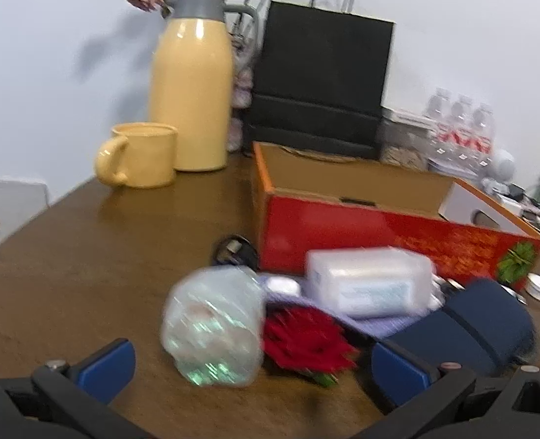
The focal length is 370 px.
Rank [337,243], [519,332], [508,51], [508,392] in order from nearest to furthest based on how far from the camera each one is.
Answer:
1. [508,392]
2. [519,332]
3. [337,243]
4. [508,51]

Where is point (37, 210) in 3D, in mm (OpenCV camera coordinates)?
(-673, -41, 906)

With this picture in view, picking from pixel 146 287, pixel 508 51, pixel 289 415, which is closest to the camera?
pixel 289 415

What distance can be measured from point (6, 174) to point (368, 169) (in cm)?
99.2

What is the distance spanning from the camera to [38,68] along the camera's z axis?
769 millimetres

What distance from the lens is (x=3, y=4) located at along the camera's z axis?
2.267 ft

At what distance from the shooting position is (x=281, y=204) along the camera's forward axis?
0.297 metres

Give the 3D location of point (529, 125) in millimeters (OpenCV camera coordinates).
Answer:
(687, -268, 768)

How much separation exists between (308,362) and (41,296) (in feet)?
0.675

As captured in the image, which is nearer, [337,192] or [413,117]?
[337,192]

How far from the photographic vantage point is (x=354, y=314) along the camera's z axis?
0.780 ft

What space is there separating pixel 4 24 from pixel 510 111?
1.377 m

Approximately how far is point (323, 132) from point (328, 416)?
59.9 cm

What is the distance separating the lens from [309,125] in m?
0.705

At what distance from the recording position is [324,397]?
0.650 ft

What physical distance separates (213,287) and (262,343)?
4.5 centimetres

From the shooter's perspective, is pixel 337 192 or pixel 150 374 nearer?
pixel 150 374

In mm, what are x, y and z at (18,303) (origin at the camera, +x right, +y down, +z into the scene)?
(-192, 60, 226)

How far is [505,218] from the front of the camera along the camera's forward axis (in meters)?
0.411

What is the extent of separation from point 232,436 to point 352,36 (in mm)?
692

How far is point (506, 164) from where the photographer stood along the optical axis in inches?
29.32

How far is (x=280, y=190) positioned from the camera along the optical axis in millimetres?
525

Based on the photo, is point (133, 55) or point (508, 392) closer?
point (508, 392)
